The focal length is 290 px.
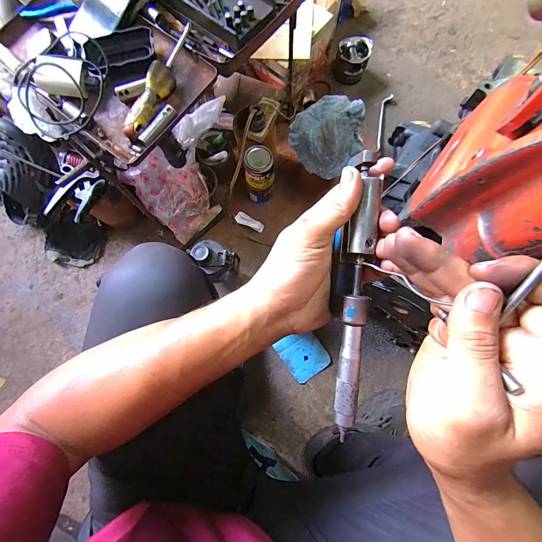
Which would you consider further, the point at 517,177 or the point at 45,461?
the point at 517,177

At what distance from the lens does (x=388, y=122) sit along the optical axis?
843 millimetres

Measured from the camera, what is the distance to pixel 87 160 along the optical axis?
490mm

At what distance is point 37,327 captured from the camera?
73.3 centimetres

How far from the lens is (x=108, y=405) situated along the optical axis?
231 mm

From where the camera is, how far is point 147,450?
0.370 m

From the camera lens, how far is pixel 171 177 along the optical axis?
670 millimetres

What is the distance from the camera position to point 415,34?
90.4 centimetres

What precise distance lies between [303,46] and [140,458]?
0.868m

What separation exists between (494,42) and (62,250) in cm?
142.1

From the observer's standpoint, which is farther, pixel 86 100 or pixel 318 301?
pixel 86 100

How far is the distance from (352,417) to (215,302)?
0.143 meters

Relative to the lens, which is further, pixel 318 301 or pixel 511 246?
pixel 511 246

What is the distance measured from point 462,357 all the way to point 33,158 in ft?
2.750

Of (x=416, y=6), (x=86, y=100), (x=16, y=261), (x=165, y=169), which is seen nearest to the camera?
(x=86, y=100)

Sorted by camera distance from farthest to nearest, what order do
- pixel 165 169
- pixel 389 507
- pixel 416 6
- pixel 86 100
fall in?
pixel 416 6
pixel 165 169
pixel 86 100
pixel 389 507

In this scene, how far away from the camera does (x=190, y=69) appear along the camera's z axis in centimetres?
45.5

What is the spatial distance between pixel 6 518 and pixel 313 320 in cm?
22.6

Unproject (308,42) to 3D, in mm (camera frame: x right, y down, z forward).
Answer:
(91, -545, 686)

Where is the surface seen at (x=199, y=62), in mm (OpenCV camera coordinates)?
(-112, -325, 448)

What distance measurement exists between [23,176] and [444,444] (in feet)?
2.857

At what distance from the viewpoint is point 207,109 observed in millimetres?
669

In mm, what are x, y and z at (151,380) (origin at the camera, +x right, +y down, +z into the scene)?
(-96, 88, 231)
